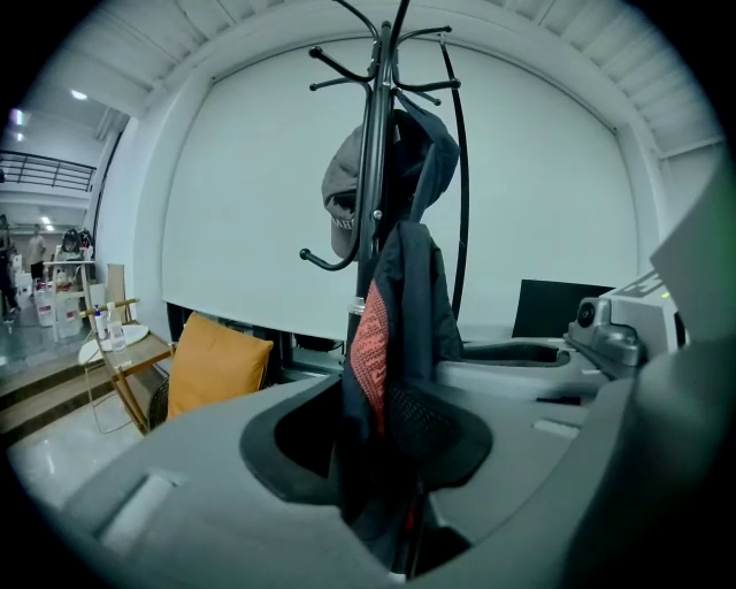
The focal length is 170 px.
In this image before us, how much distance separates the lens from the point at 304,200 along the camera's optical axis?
609mm

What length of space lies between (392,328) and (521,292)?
0.478 meters

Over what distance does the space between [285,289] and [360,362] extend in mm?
649

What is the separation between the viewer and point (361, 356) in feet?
0.310

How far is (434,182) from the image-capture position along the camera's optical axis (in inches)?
7.62

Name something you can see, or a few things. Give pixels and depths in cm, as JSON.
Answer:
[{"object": "garment", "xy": [396, 344], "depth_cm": 10.0}]

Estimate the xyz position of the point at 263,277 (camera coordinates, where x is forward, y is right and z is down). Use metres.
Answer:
(0.661, -0.434, -0.059)

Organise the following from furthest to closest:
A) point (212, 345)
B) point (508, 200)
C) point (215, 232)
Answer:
point (215, 232), point (508, 200), point (212, 345)

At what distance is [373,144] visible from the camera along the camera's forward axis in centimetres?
20.5

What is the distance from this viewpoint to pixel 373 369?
93 mm

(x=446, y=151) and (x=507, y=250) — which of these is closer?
(x=446, y=151)

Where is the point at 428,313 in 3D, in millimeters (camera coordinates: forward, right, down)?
(100, 36, 13)

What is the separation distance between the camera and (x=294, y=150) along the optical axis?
0.591 metres

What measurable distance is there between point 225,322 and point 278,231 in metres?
0.545

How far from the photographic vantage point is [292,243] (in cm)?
63.2

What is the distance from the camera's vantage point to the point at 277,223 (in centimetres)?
63.1

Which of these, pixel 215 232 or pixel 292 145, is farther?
pixel 215 232

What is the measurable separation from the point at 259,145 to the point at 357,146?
77.5 cm
